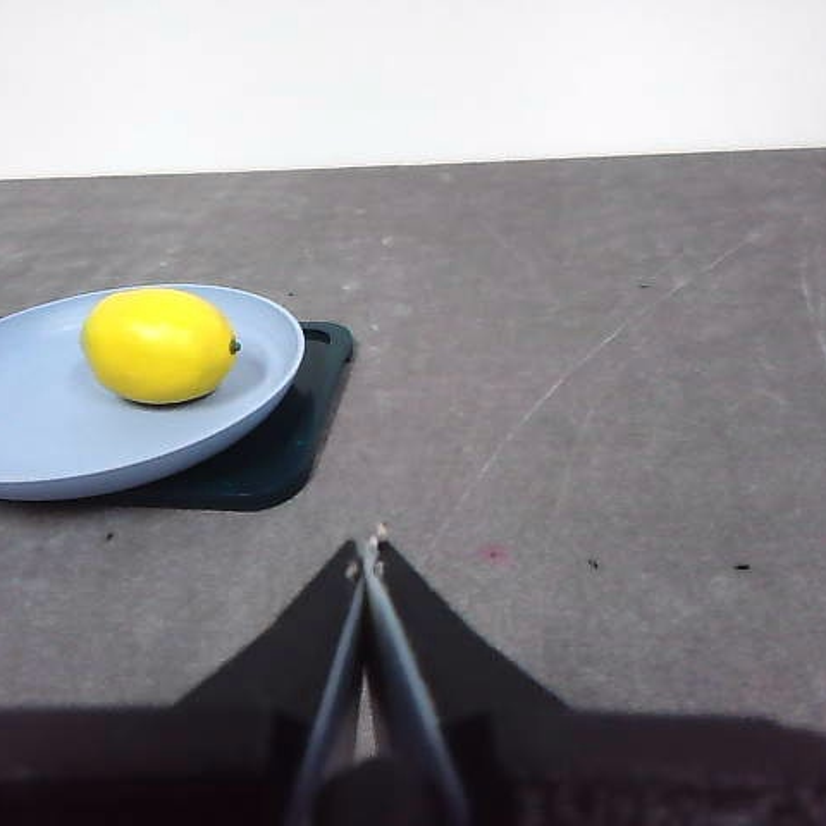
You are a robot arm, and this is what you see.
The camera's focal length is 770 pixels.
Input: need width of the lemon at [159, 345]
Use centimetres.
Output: approx. 7.4 centimetres
